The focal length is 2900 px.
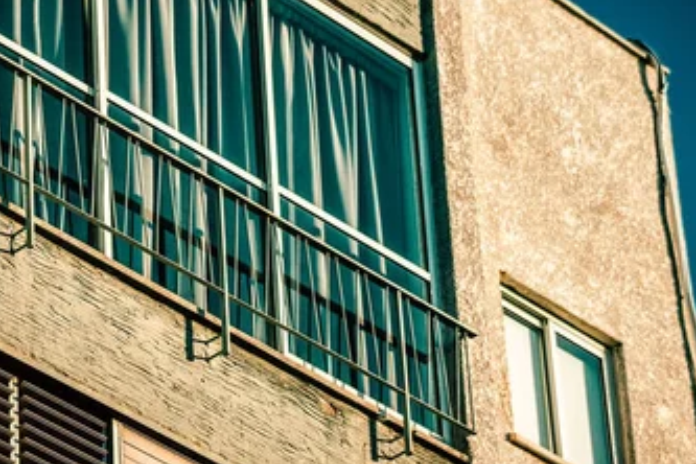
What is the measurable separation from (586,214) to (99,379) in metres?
5.85

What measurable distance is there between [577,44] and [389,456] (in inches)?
195

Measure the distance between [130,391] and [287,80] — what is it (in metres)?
3.32

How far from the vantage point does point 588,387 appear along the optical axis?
788 inches

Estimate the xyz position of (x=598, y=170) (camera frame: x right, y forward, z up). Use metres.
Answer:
(1.79, 20.74, 0.44)

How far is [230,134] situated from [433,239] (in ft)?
5.75

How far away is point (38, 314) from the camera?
50.1 feet

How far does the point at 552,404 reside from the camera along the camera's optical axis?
1945 centimetres

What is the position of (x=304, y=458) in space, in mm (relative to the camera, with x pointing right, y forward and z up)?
(-251, 16561, -1297)

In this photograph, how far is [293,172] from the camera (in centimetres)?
1803

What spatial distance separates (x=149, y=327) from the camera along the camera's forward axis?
627 inches

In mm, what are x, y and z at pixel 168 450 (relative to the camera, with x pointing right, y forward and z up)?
(-975, 15690, -1185)

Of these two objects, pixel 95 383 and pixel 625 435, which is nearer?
pixel 95 383

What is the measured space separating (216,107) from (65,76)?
136 centimetres

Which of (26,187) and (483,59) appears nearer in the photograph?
(26,187)

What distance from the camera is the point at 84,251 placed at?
617 inches

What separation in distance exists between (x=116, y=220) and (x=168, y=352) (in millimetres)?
992

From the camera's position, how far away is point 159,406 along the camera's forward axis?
15.8 m

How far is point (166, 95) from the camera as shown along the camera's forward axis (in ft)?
56.8

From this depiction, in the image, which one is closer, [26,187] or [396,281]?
[26,187]

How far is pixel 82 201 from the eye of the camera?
16393 mm
